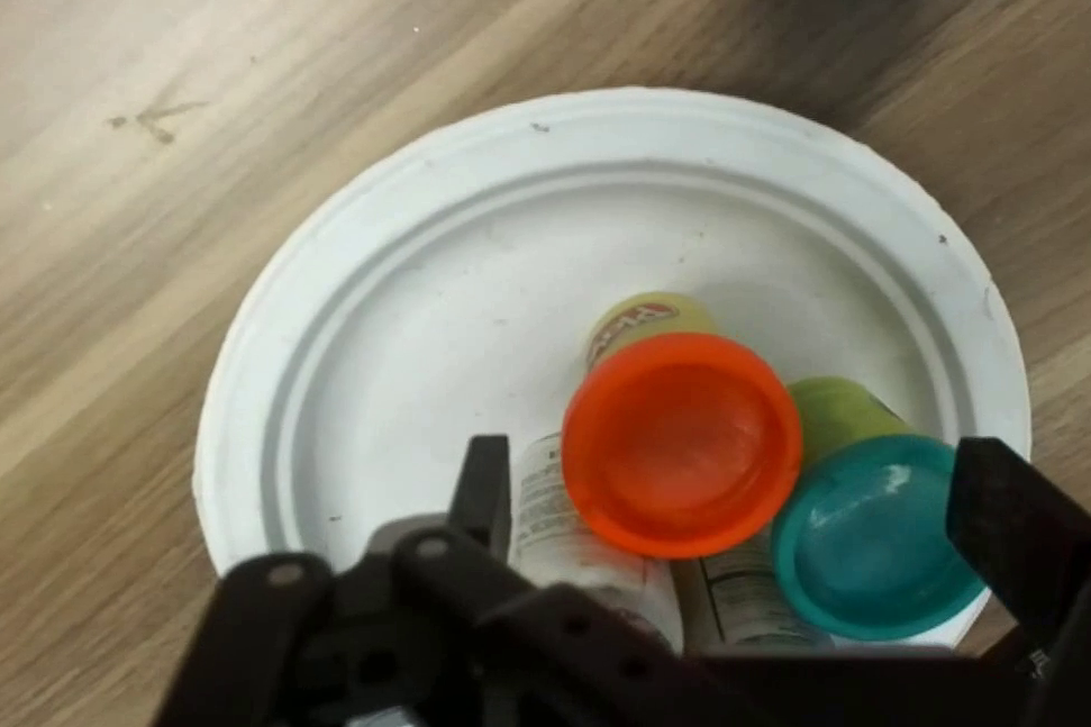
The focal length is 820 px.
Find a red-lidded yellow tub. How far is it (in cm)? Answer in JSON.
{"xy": [682, 448], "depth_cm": 17.3}
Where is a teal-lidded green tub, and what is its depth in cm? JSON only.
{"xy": [879, 537], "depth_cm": 18.2}
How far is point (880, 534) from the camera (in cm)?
18.2
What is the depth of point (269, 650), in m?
0.093
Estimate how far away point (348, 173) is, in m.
0.205
